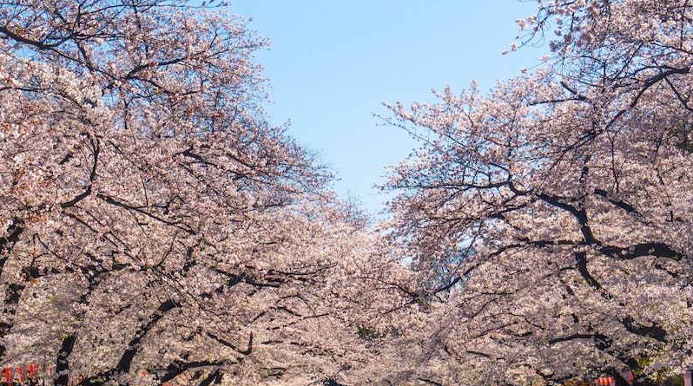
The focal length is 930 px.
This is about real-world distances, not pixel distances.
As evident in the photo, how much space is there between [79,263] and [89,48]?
228 inches

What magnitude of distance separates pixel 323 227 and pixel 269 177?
12.8 m

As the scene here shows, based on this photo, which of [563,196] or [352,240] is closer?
[563,196]

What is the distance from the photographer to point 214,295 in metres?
18.2

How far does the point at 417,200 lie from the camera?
799 inches

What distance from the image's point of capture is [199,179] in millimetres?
14621

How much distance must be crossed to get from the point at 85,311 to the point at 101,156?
34.7ft

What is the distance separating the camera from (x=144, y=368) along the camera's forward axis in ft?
89.3

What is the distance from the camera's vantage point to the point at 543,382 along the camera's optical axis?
134 ft

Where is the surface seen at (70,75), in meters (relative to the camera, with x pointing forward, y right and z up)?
(10.96, -3.23, 1.38)

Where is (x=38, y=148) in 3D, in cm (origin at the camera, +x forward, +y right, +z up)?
(1386, -457, 66)

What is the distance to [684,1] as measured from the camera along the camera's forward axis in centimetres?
1564

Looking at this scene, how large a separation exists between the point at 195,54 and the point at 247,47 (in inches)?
214

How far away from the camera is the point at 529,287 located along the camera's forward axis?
2351 cm

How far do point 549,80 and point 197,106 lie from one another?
9428mm

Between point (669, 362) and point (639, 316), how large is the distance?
6524mm

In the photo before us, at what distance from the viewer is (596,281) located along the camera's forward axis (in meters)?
22.4

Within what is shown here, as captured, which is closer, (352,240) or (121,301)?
(121,301)

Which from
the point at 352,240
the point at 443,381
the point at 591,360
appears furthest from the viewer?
the point at 443,381

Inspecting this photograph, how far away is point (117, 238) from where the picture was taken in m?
12.7

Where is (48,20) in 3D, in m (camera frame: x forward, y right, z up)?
(10.67, -3.40, 1.97)

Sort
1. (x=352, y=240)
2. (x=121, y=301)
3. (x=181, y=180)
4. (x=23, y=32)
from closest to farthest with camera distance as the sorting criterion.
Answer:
(x=23, y=32) → (x=181, y=180) → (x=121, y=301) → (x=352, y=240)
